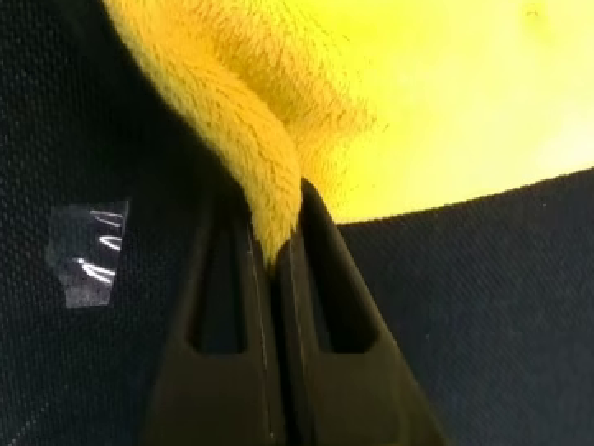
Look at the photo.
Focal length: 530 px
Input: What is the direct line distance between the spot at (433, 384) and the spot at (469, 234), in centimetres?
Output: 5.2 cm.
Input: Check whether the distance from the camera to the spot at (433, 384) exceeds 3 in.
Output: Yes.
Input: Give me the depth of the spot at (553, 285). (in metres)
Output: 0.202 m.
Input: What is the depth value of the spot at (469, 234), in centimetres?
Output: 17.6 cm.
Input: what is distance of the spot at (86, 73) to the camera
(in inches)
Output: 4.2 in.
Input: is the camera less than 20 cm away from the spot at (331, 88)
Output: Yes.
